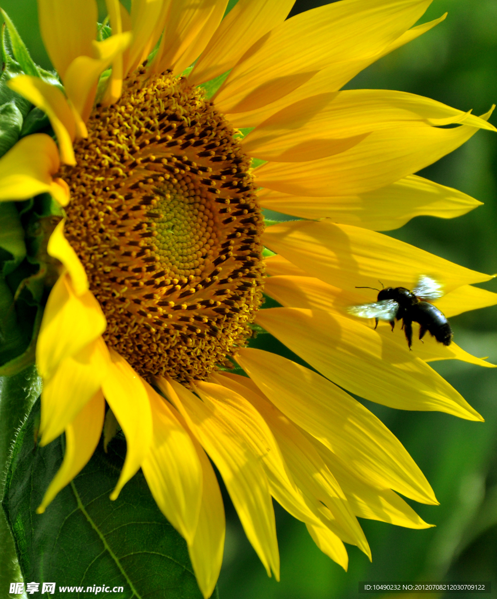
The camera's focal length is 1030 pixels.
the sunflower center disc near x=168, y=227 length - 8.1 cm.
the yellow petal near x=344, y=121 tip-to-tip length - 6.6 cm.
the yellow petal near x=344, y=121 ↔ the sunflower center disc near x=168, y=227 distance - 5.4 cm.
